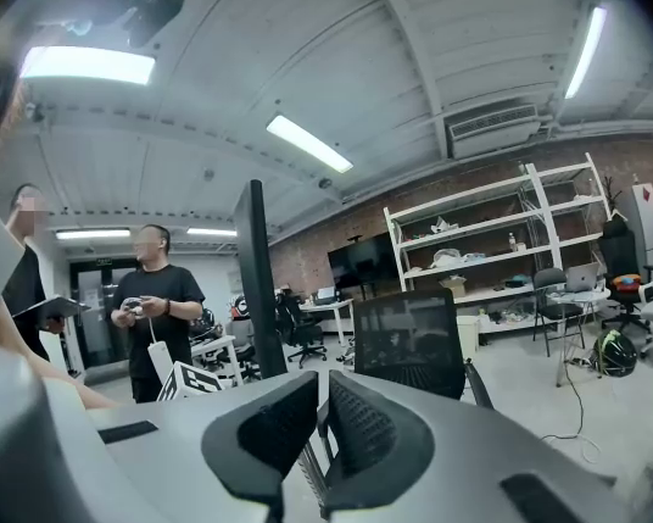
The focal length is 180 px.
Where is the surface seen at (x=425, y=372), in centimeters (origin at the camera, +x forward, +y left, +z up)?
(68.2, -45.0, -48.5)

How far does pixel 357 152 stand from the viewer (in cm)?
280.2

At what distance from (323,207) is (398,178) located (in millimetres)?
1823

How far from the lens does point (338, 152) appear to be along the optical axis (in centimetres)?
217.4

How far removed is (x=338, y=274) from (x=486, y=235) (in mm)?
2692

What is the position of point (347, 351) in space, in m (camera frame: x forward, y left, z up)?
(2.695, -0.343, -1.417)

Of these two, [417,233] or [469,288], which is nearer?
[469,288]

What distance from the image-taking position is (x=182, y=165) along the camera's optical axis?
2.07 m

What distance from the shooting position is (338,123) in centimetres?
215.4

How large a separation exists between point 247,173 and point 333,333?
3734mm

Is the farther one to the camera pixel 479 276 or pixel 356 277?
pixel 356 277

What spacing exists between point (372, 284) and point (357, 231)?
1210 millimetres

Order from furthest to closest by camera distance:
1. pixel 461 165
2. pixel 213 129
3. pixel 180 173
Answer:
pixel 461 165 > pixel 180 173 > pixel 213 129

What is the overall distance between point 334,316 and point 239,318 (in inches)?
88.31

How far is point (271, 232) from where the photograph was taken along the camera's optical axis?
5150mm

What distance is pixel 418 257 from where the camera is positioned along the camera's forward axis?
3087mm

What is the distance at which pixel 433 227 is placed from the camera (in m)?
2.64

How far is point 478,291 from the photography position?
7.341ft

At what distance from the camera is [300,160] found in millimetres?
2741

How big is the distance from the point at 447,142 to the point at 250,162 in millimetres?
3007

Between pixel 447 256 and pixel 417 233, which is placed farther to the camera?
pixel 417 233

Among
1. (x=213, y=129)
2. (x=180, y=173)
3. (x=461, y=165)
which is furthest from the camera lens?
(x=461, y=165)

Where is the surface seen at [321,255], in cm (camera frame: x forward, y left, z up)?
(442.6, 13.0, 14.8)
